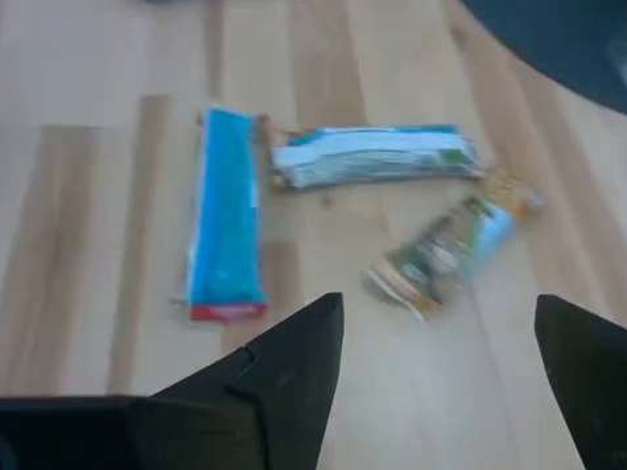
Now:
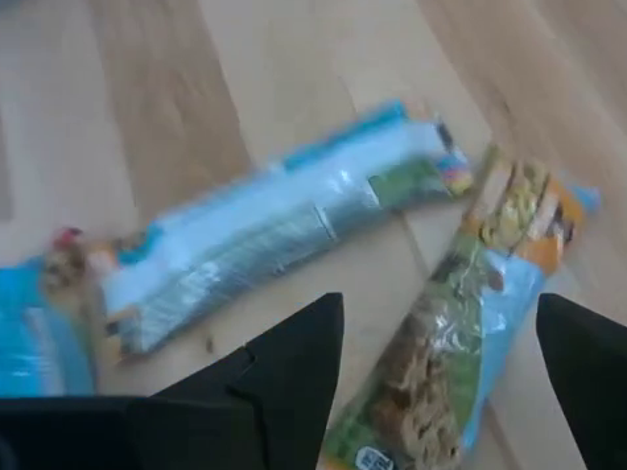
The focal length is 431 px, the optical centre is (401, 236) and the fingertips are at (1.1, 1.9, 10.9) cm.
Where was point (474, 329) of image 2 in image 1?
[477, 232]
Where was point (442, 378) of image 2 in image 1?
[458, 246]
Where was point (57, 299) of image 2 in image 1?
[253, 146]
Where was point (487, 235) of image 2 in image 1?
[490, 196]
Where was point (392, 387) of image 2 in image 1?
[433, 239]
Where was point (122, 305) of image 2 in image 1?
[284, 163]
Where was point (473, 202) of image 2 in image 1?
[482, 184]
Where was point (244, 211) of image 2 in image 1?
[370, 141]
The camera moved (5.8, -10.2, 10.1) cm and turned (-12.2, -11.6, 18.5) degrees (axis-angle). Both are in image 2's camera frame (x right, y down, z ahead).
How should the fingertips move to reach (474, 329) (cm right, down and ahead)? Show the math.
Match in image 1: (477, 232)
Lens distortion: small
Without the rotation = (477, 232) rotated by (12.2, 11.6, -18.5) degrees = (553, 95)
Parallax in y = 95 − 329 = -234 px
Pixels from centre = 95 − 236 = -141 px
Depth = (focal length × move down − pixels from centre × move ahead) ÷ parallax = (431 × (-10.2) − (-141) × 10.1) ÷ (-234) = (-4396.2 − (-1424.1)) ÷ (-234) = -2972.1 ÷ (-234) = 12.7 cm
Right of the camera = (x − centre x) × depth ÷ focal length = (474 − 401) × 12.7 ÷ 431 = 2.2 cm
Down from the camera = (y − centre y) × depth ÷ focal length = (329 − 236) × 12.7 ÷ 431 = 2.7 cm
From the fingertips = (right, down, depth) − fingertips = (2.2, 2.7, 12.7) − (1.1, 1.9, 10.9) = (1.1, 0.8, 1.8) cm
Would the fingertips close on that exact spot? maybe
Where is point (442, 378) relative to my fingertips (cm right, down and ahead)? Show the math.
Match in image 1: (458, 246)
Lens distortion: small
Without the rotation = (458, 246) rotated by (12.2, 11.6, -18.5) degrees = (537, 118)
Parallax in y = 118 − 378 = -260 px
Pixels from centre = 118 − 236 = -118 px
Depth = (focal length × move down − pixels from centre × move ahead) ÷ parallax = (431 × (-10.2) − (-118) × 10.1) ÷ (-260) = (-4396.2 − (-1191.8)) ÷ (-260) = -3204.4 ÷ (-260) = 12.3 cm
Right of the camera = (x − centre x) × depth ÷ focal length = (442 − 401) × 12.3 ÷ 431 = 1.2 cm
Down from the camera = (y − centre y) × depth ÷ focal length = (378 − 236) × 12.3 ÷ 431 = 4.1 cm
From the fingertips = (right, down, depth) − fingertips = (1.2, 4.1, 12.3) − (1.1, 1.9, 10.9) = (0.1, 2.2, 1.4) cm
Would the fingertips close on that exact spot? no
